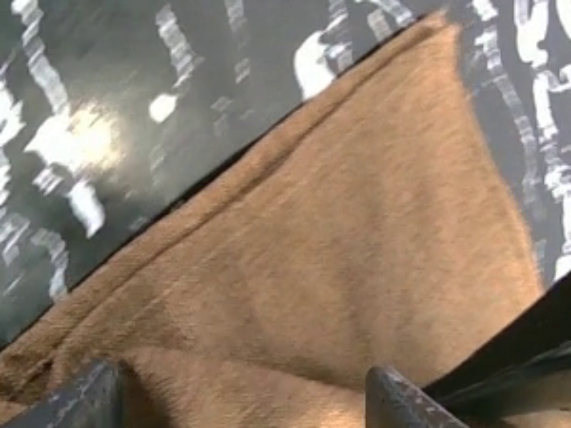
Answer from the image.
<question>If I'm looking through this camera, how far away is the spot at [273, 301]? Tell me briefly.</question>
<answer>Roughly 208 mm from the viewpoint.</answer>
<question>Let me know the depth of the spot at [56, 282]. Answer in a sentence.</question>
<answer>It's about 162 mm away.</answer>
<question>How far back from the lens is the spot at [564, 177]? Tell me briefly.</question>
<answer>Around 333 mm.</answer>
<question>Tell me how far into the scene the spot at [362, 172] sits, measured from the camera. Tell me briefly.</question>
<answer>Close to 236 mm.</answer>
